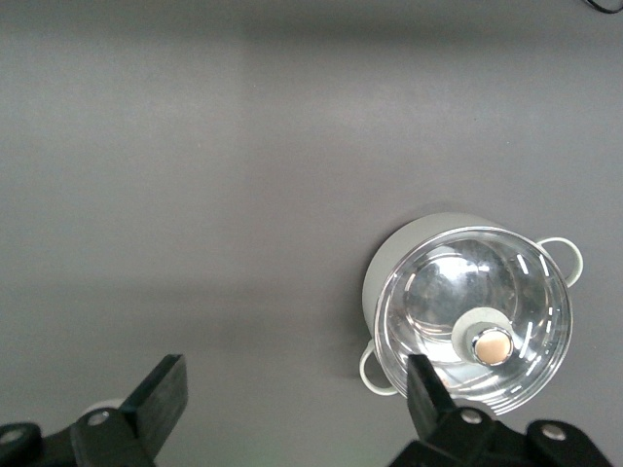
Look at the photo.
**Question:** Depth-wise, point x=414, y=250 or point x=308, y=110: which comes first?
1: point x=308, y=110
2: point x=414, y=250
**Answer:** 2

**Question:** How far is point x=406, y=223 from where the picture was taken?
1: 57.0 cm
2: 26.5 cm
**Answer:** 1

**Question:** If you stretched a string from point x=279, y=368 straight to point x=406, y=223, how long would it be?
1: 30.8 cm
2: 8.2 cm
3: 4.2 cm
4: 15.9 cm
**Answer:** 1

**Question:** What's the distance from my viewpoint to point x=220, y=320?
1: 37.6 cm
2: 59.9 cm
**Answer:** 2

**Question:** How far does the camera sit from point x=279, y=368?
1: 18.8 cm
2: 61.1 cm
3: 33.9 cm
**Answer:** 2

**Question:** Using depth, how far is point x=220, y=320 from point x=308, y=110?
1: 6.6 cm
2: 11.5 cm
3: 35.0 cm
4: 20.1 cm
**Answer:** 3

